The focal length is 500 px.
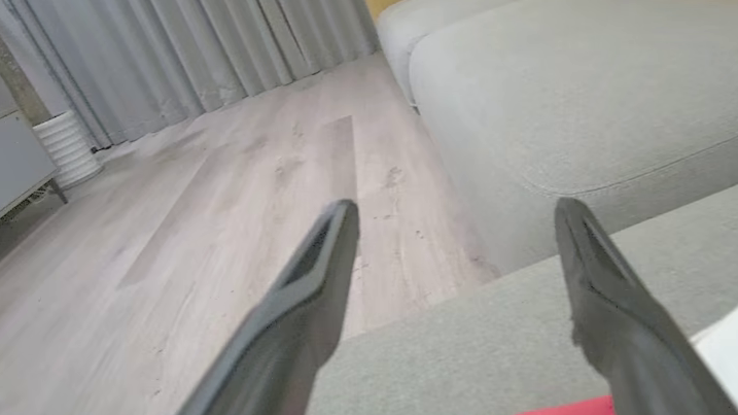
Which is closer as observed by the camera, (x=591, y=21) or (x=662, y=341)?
(x=662, y=341)

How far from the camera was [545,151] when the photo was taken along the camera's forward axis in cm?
53.8

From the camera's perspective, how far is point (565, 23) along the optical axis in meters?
0.901

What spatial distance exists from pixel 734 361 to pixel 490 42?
2.942 ft

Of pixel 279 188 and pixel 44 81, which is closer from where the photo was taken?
pixel 279 188

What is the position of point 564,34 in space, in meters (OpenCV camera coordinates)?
(0.341, -0.305, 0.829)

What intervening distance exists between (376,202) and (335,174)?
33.4 cm

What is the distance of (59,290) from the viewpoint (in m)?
1.699

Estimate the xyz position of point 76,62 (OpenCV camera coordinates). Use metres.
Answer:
(-1.797, -0.908, 3.372)

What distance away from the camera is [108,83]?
11.260ft

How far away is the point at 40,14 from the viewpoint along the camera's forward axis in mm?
3248

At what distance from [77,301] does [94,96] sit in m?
2.306

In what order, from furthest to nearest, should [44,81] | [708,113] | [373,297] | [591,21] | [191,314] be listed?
[44,81] → [191,314] → [373,297] → [591,21] → [708,113]

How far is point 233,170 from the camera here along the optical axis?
2.156 meters

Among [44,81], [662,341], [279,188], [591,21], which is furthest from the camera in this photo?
[44,81]

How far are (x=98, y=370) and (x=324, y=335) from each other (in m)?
1.307

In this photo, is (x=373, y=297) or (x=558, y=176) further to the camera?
(x=373, y=297)

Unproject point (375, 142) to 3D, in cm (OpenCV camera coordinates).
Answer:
(2.5, -23.6, 184.5)

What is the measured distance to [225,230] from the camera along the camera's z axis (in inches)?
64.43

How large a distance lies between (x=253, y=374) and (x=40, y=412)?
4.375ft

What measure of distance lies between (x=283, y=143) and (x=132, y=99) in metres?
1.750

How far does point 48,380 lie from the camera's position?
1.264 metres

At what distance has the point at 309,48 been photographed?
3417 millimetres
